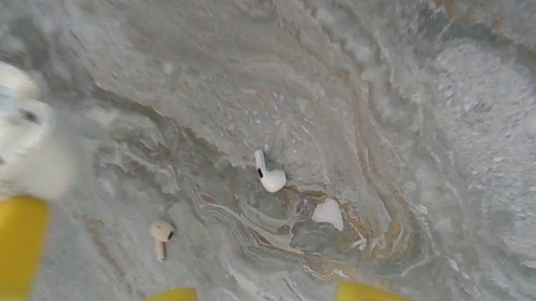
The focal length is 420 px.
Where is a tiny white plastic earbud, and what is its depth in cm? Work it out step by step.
Pixel: (274, 180)
Edges: (256, 162), (282, 188)
Apparent size = √((282 - 256)² + (188 - 162)²) = 37 px
True size ≈ 2.5 cm
Depth = focal length × true size / apparent size = 420 × 2.5 / 37 = 28.4 cm
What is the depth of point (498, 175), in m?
0.228
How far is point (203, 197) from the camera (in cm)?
31.8
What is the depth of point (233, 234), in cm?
30.2
